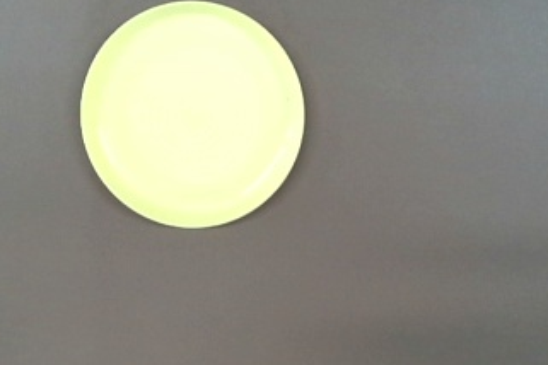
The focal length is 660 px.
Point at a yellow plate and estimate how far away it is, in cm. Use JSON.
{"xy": [193, 108], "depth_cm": 55.9}
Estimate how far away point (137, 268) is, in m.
0.593
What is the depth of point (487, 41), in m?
0.548
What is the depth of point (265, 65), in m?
0.547
